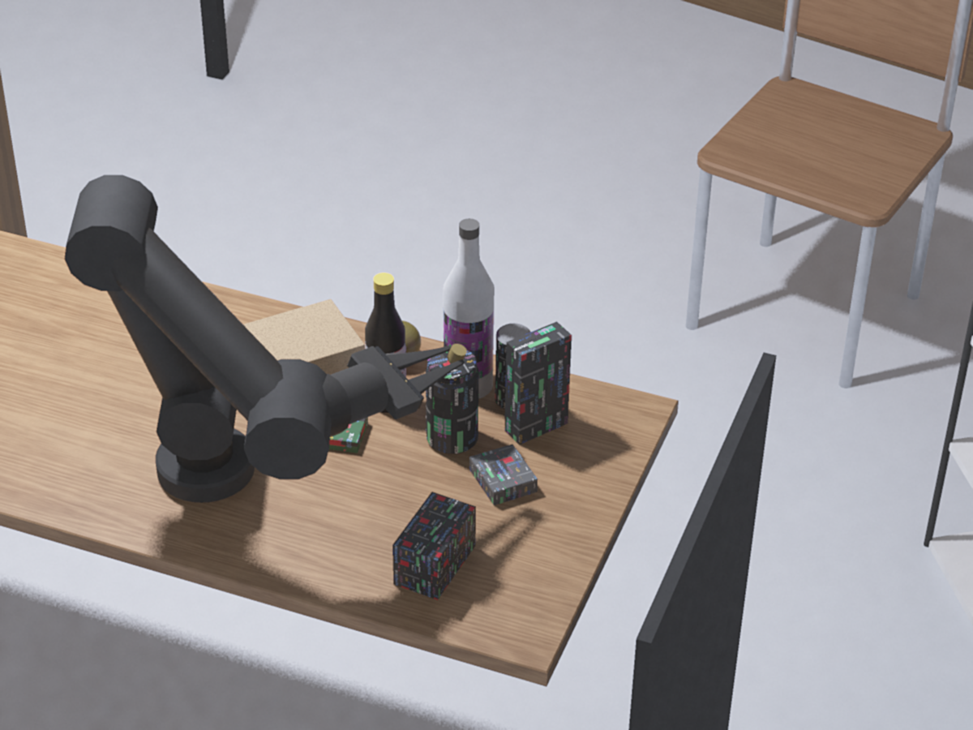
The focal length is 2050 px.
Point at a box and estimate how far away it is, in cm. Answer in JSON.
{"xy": [434, 545], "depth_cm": 276.8}
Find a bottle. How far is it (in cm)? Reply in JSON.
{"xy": [471, 305], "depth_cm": 300.6}
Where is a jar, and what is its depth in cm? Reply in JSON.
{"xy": [453, 406], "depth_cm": 296.1}
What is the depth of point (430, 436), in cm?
301.9
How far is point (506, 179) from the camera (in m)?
5.11
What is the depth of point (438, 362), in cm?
295.6
